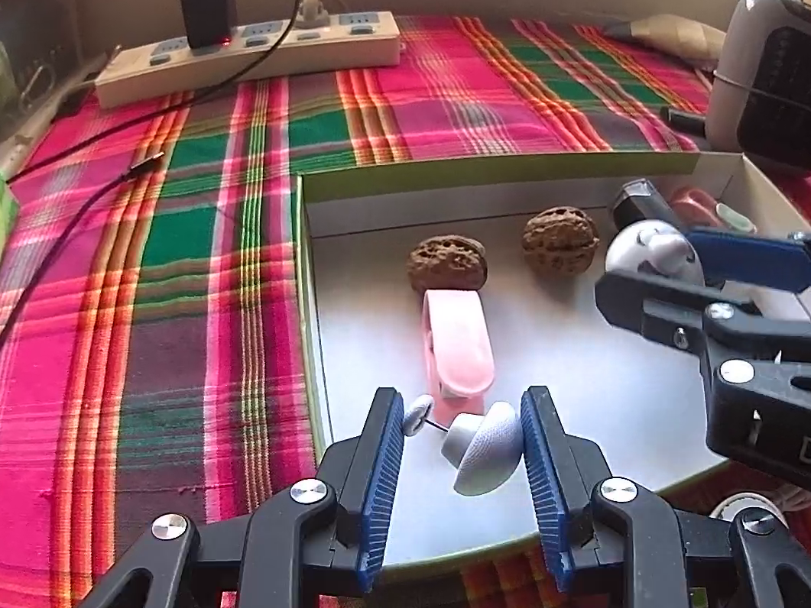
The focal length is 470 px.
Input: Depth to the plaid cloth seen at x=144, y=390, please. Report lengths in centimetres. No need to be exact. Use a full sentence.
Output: Seen from the camera, the plaid cloth seen at x=144, y=390 lies at a depth of 14 centimetres.
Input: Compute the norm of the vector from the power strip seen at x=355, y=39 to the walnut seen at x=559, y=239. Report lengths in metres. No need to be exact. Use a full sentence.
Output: The distance separating the power strip seen at x=355, y=39 and the walnut seen at x=559, y=239 is roughly 0.24 metres.
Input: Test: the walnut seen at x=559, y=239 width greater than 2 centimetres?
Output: Yes.
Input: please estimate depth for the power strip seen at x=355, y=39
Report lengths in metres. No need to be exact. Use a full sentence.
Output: The camera sees the power strip seen at x=355, y=39 at a depth of 0.32 metres.
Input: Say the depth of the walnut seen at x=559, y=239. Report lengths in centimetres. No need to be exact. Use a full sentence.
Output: In camera coordinates, the walnut seen at x=559, y=239 has a depth of 18 centimetres.
